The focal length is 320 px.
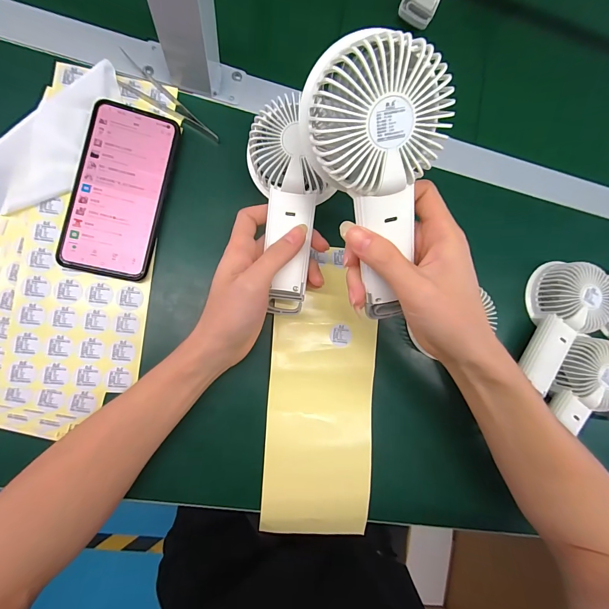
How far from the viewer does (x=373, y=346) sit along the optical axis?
34.2 centimetres

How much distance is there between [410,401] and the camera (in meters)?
0.396

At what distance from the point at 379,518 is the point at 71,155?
47.7 cm

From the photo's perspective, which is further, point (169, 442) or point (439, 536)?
point (439, 536)

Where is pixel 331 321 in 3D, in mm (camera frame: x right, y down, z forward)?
(28, 17, 336)

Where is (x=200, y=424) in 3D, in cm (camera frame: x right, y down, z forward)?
(-9.8, 11.4, 30.8)

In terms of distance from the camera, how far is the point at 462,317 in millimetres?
211

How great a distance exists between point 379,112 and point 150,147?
0.234m

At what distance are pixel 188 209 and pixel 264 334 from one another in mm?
151

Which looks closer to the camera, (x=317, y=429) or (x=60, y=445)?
(x=60, y=445)

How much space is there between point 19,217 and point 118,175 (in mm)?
94

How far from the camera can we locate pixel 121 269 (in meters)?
0.300

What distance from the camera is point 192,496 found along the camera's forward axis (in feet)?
0.993

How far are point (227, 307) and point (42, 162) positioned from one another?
23.0 centimetres

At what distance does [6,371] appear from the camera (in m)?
0.285

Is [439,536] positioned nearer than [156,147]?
No

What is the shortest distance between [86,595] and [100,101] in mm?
1379

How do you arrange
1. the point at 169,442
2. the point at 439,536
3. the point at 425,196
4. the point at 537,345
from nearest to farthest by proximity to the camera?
the point at 425,196 < the point at 169,442 < the point at 537,345 < the point at 439,536

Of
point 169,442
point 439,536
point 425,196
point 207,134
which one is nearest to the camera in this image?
point 425,196

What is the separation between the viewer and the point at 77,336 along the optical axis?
0.298 meters

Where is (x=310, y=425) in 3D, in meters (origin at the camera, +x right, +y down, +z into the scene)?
(0.006, 0.122, 0.328)

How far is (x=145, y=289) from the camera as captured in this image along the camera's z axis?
12.33 inches

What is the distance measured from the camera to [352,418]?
1.088 ft
